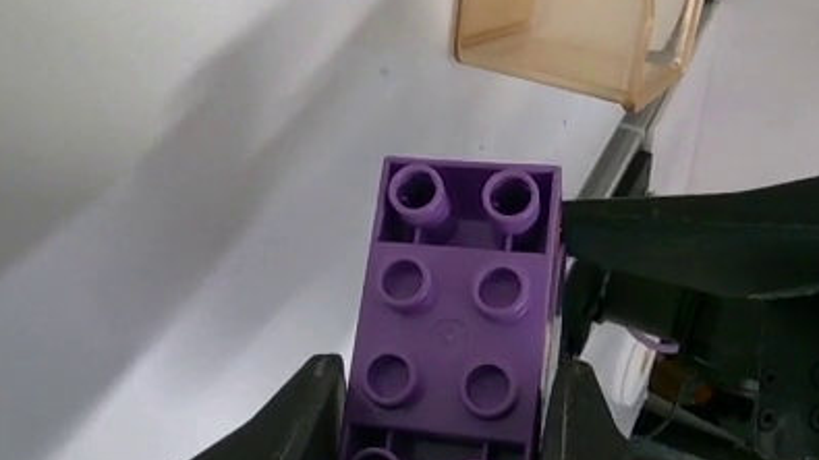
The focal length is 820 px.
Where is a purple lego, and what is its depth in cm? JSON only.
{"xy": [440, 425], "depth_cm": 10.9}
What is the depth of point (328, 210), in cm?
23.5
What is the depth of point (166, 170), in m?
0.171
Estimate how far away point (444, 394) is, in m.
0.124
